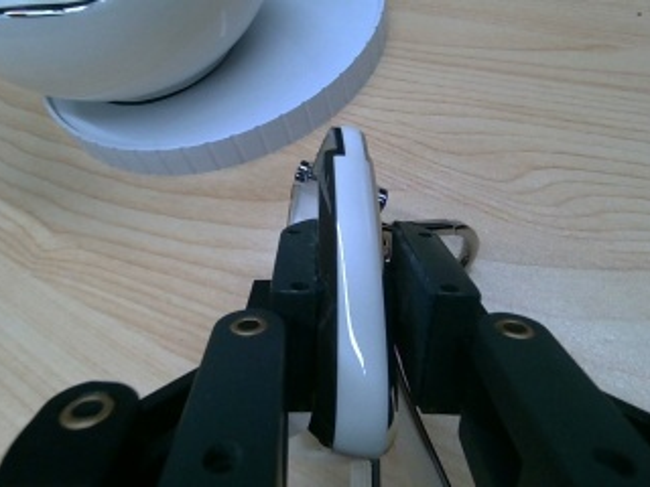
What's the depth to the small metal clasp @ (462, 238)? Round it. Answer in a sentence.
The small metal clasp @ (462, 238) is at a depth of 0.14 metres.
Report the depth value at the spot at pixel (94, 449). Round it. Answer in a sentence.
The estimated depth of the spot at pixel (94, 449) from the camera is 0.05 metres.
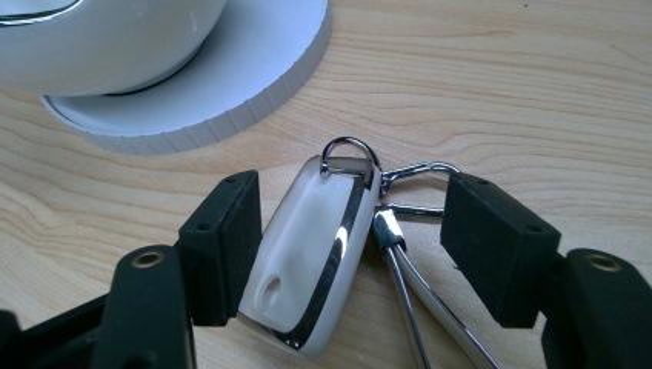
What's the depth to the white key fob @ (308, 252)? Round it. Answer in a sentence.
The white key fob @ (308, 252) is at a depth of 0.11 metres.
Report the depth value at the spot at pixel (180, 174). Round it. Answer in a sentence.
The estimated depth of the spot at pixel (180, 174) from the camera is 0.15 metres.
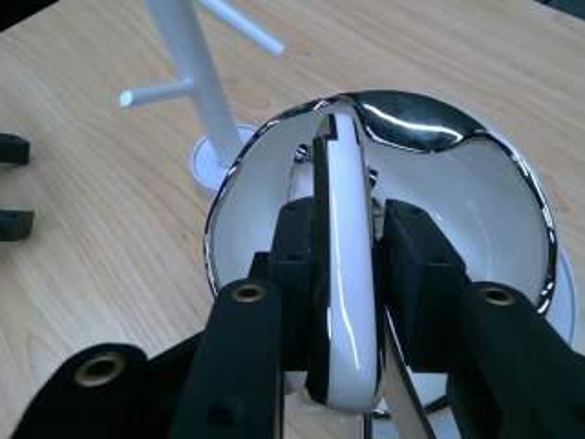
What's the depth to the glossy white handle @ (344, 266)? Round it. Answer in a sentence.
The glossy white handle @ (344, 266) is at a depth of 0.08 metres.
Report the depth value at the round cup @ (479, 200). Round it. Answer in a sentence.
The estimated depth of the round cup @ (479, 200) from the camera is 0.16 metres.
